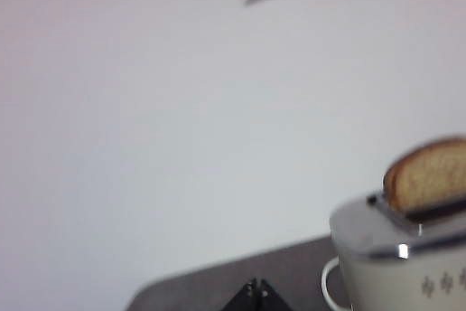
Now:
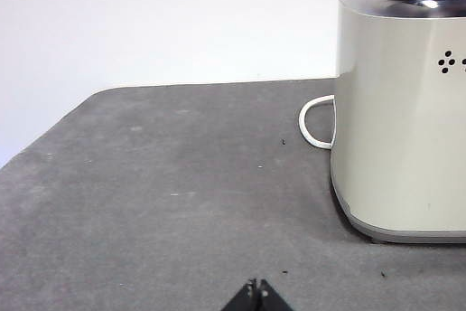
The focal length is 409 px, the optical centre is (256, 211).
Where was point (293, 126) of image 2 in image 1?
[318, 294]
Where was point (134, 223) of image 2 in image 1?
out of view
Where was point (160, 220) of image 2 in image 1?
out of view
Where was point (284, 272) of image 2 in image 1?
out of view
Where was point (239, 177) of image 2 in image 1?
out of view
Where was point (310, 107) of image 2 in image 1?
[328, 271]
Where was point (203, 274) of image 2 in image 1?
out of view
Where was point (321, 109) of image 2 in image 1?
[339, 271]
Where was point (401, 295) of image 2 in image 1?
out of view
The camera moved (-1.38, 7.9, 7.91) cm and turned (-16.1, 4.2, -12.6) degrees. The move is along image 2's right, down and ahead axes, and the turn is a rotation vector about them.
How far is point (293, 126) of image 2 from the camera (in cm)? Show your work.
Same point in image 1: (318, 294)
Lens distortion: small
Corrected for the turn = (318, 294) rotated by (16.1, -4.2, 12.6) degrees = (280, 186)
Shift in y = 186 − 126 = 60 px
Pixels from centre = 186 − 211 = -25 px
Depth = (focal length × move down − pixels from centre × move ahead) ÷ shift = (409 × 7.9 − (-25) × 7.91) ÷ 60 = (3231.1 − (-197.75)) ÷ 60 = 3428.85 ÷ 60 = 57.1 cm
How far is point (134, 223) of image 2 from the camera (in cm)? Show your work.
Same point in image 1: out of view, so can't triangulate
Depth by eye ≈ 38.9 cm
